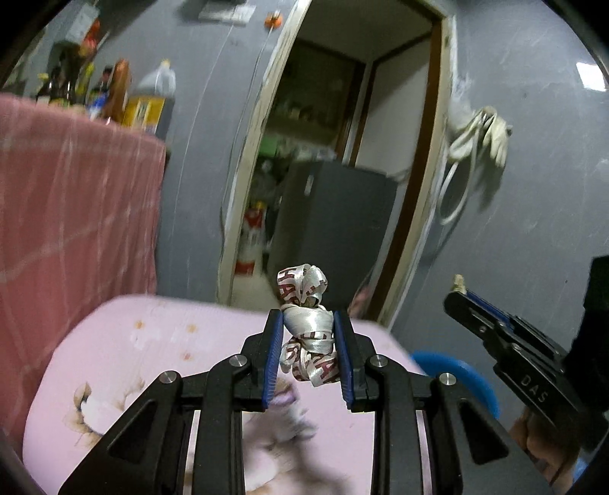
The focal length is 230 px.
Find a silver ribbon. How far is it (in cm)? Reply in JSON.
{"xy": [309, 355], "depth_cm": 10.1}
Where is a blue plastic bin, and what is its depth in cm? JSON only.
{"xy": [434, 363], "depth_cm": 44.9}
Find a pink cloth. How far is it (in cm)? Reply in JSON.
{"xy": [109, 212], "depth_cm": 26.0}
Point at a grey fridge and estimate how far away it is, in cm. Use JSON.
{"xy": [335, 208], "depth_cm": 112.8}
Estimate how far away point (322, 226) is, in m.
1.135
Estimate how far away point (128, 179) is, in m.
0.302
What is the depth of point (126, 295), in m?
0.371
